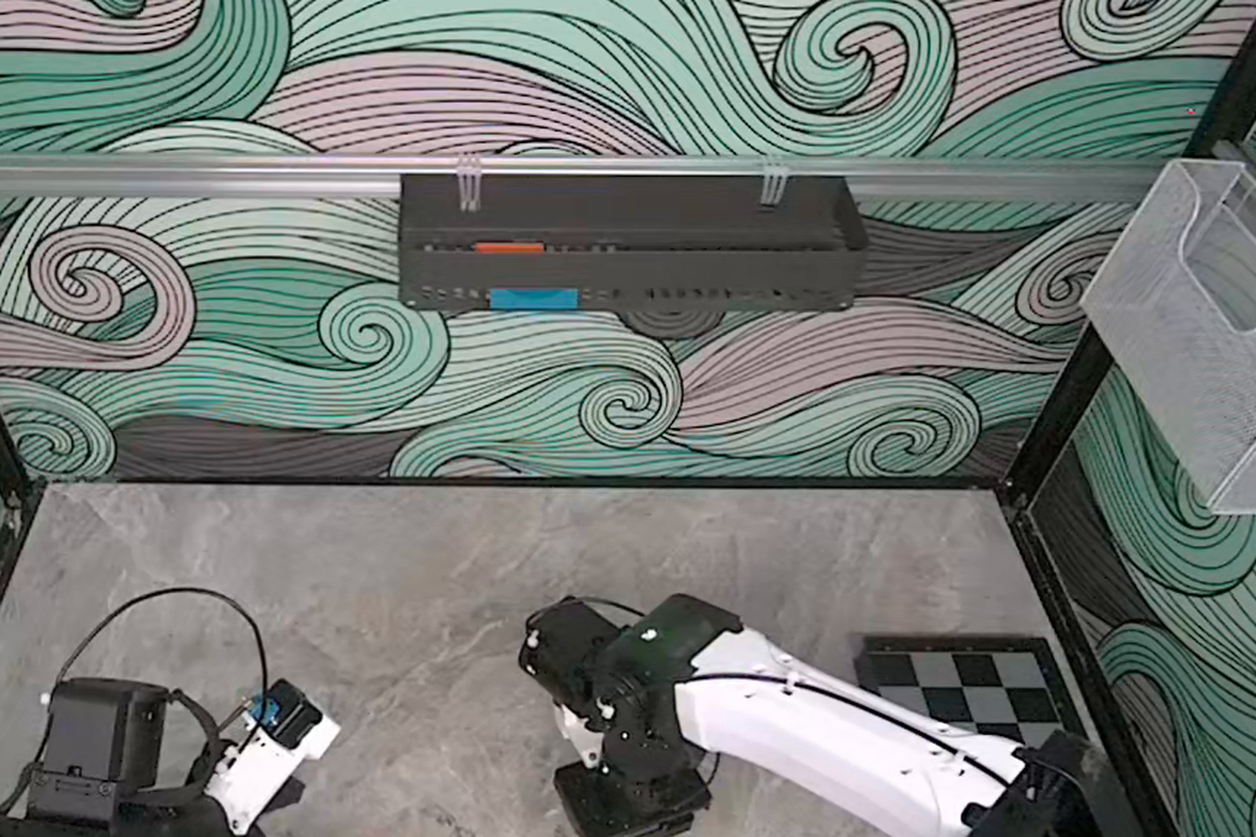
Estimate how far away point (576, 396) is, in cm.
119.7
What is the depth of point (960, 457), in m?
1.260
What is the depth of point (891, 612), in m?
1.124
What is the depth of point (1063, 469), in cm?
120.5
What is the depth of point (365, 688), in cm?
105.6
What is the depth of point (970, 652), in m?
1.036
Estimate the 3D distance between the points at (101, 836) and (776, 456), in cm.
92.1
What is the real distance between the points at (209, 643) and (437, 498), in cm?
30.8
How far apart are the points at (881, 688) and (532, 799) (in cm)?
34.9
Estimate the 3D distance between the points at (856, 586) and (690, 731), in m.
0.599
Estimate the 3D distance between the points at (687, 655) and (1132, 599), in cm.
72.1
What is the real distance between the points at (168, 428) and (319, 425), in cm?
17.1
